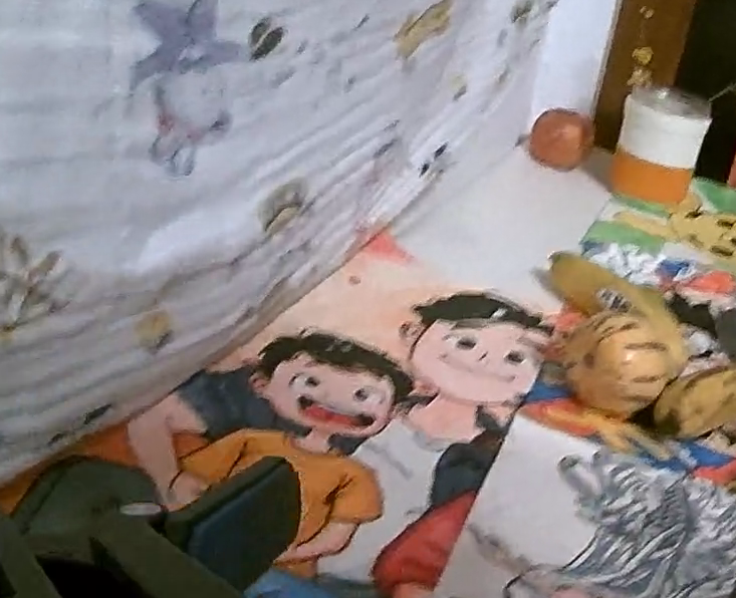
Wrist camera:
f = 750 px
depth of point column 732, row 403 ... 34.7 centimetres
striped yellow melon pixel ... column 621, row 366
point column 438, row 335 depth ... 41.0 centimetres
